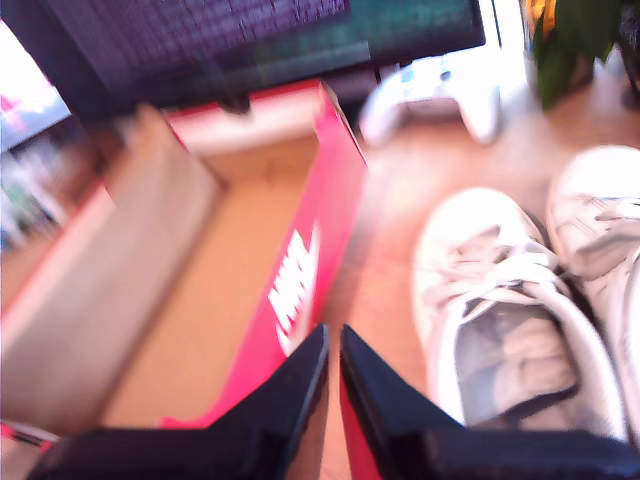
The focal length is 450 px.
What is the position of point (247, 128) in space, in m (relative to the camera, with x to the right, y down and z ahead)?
(-0.083, -0.118, 0.479)

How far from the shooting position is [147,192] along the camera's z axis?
0.492 m

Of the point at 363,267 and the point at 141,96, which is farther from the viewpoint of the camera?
the point at 141,96

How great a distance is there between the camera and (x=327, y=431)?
0.333 meters

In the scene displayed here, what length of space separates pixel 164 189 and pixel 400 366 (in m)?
0.327

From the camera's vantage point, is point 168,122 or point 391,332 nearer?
point 391,332

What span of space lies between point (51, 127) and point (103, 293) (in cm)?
47.6

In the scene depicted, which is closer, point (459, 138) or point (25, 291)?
point (25, 291)

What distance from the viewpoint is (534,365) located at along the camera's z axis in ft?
0.833

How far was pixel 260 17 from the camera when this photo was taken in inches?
16.63

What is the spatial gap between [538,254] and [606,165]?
0.342 ft

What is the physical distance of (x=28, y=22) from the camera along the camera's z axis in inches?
21.62

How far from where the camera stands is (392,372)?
10.0 centimetres

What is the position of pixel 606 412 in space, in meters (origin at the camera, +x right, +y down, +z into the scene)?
(0.127, 0.078, 0.207)

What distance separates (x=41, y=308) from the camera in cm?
39.2

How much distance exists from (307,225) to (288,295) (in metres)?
0.060

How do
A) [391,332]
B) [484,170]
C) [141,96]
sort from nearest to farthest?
[391,332] < [484,170] < [141,96]

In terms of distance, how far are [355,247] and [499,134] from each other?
0.610 feet

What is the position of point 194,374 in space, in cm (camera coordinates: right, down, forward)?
(-11.8, 12.1, 40.8)

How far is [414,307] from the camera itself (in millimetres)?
367

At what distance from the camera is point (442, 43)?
37.5 cm

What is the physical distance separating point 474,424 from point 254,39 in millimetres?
382

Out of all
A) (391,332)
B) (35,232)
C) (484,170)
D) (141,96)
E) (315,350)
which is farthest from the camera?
(35,232)
